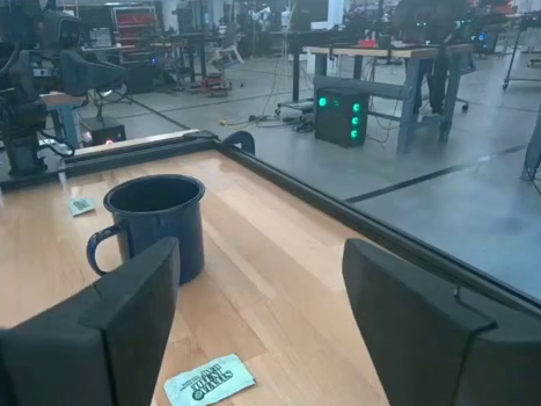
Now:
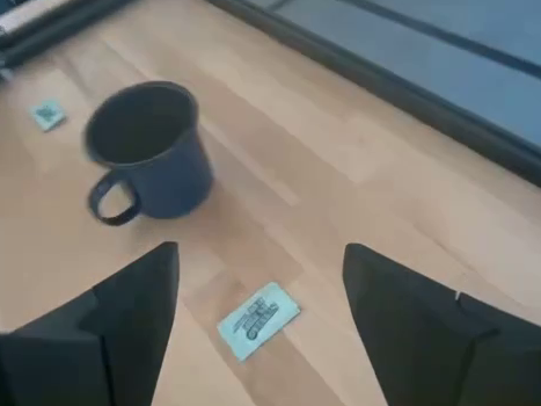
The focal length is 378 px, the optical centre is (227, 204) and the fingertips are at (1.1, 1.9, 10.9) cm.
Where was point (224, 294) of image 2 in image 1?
[182, 356]
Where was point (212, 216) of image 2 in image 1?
[192, 293]
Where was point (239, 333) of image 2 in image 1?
[185, 392]
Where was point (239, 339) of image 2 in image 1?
[183, 397]
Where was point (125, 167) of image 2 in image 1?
[130, 214]
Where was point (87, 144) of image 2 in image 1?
[104, 202]
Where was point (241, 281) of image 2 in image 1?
[202, 348]
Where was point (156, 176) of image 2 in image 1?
[153, 232]
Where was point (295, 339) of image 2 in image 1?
out of view
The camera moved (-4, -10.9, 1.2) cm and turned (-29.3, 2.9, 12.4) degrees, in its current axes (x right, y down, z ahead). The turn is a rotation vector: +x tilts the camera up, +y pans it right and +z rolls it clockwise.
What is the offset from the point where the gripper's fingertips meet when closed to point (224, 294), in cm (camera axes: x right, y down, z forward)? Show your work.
Match in image 1: (182, 356)
Lens distortion: small
Corrected for the turn = (182, 356) rotated by (29.3, -2.9, -12.4) degrees = (177, 164)
Parallax in y = 164 − 294 = -130 px
Pixels from centre = 164 − 204 = -40 px
Depth = (focal length × move down − pixels from centre × move ahead) ÷ parallax = (378 × (-10.9) − (-40) × 1.2) ÷ (-130) = (-4120.2 − (-48)) ÷ (-130) = -4072.2 ÷ (-130) = 31.3 cm
Right of the camera = (x − centre x) × depth ÷ focal length = (224 − 227) × 31.3 ÷ 378 = -0.2 cm
Down from the camera = (y − centre y) × depth ÷ focal length = (294 − 204) × 31.3 ÷ 378 = 7.5 cm
From the fingertips = (right, down, depth) − fingertips = (-0.2, 7.5, 31.3) − (1.1, 1.9, 10.9) = (-1.3, 5.6, 20.4) cm
Between the fingers? no
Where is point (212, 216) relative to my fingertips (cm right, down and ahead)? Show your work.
Match in image 1: (192, 293)
Lens distortion: small
Corrected for the turn = (192, 293) rotated by (29.3, -2.9, -12.4) degrees = (171, 105)
Parallax in y = 105 − 216 = -111 px
Pixels from centre = 105 − 204 = -99 px
Depth = (focal length × move down − pixels from centre × move ahead) ÷ parallax = (378 × (-10.9) − (-99) × 1.2) ÷ (-111) = (-4120.2 − (-118.8)) ÷ (-111) = -4001.4 ÷ (-111) = 36.0 cm
Right of the camera = (x − centre x) × depth ÷ focal length = (212 − 227) × 36.0 ÷ 378 = -1.4 cm
Down from the camera = (y − centre y) × depth ÷ focal length = (216 − 204) × 36.0 ÷ 378 = 1.1 cm
From the fingertips = (right, down, depth) − fingertips = (-1.4, 1.1, 36.0) − (1.1, 1.9, 10.9) = (-2.5, -0.8, 25.1) cm
Between the fingers? no
